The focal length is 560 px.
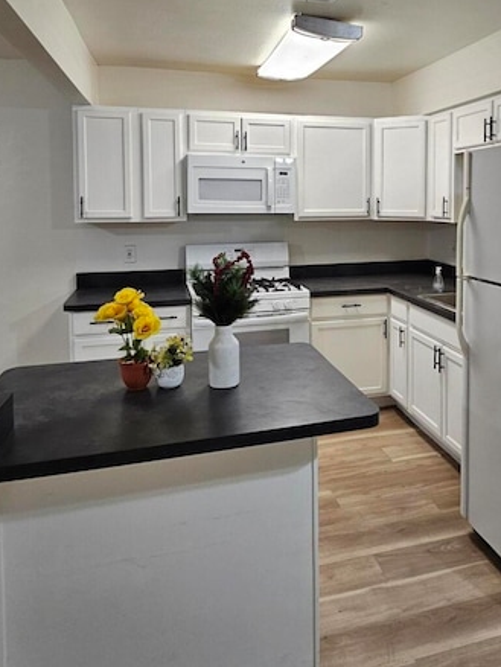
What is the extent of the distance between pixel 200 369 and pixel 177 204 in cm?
179

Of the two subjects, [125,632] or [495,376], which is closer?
[125,632]

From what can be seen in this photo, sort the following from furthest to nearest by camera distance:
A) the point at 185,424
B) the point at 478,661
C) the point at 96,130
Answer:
the point at 96,130, the point at 478,661, the point at 185,424

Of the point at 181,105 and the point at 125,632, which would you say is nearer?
the point at 125,632

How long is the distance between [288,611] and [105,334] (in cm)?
208

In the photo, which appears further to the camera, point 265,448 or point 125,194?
point 125,194

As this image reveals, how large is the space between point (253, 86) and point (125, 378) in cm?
285

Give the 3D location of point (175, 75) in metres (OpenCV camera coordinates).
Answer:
(-0.56, -1.88, 3.91)

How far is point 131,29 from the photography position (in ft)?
9.60

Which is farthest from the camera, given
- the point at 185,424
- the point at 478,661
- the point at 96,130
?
the point at 96,130

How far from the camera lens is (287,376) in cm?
211

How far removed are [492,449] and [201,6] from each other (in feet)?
7.95

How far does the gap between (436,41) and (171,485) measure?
2.76 metres

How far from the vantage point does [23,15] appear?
6.02ft

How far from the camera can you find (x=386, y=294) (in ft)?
13.0

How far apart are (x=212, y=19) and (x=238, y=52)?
0.66 meters

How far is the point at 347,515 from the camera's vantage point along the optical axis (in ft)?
9.73

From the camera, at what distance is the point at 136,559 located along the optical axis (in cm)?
188

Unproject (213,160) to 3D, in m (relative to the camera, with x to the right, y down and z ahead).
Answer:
(-0.24, -1.15, 3.64)

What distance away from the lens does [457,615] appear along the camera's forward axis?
2285 millimetres

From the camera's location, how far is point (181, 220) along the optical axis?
3.83 meters

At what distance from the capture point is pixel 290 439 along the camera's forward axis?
170 centimetres

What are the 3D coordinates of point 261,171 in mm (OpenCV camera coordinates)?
(69, -1114, 3725)
